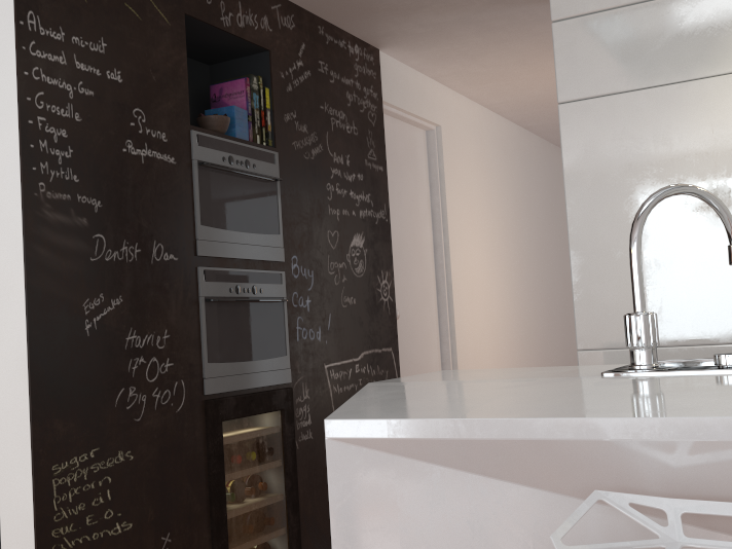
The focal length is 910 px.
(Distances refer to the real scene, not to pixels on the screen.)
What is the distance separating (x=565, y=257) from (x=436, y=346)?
2.81 m

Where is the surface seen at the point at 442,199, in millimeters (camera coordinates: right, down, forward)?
(460, -450, 5537)

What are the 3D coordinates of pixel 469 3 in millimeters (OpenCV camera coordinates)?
(476, -1254, 4246)

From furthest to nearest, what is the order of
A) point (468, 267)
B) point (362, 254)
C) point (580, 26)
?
point (468, 267)
point (362, 254)
point (580, 26)

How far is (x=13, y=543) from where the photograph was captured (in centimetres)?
256

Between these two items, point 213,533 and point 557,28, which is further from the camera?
point 557,28

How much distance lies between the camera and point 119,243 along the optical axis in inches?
115

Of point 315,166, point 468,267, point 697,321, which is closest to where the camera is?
point 697,321

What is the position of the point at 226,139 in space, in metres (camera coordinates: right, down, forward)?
(-0.54, -0.52, 3.50)

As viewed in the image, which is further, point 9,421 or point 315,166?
point 315,166

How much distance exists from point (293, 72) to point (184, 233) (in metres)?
1.13

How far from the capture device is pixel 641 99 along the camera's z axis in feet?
10.8

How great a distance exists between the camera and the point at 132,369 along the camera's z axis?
2.93m

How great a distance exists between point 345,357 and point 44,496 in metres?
1.87

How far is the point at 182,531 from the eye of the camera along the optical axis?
3.09 meters

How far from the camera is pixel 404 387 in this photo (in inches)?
79.4

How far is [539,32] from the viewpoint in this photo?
475 centimetres

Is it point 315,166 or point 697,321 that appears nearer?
point 697,321

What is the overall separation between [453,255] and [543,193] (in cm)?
212

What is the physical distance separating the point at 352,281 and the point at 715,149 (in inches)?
69.9

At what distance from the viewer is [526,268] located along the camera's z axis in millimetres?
6842

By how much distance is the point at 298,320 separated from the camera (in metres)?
3.88

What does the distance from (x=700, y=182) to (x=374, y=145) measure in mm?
1889
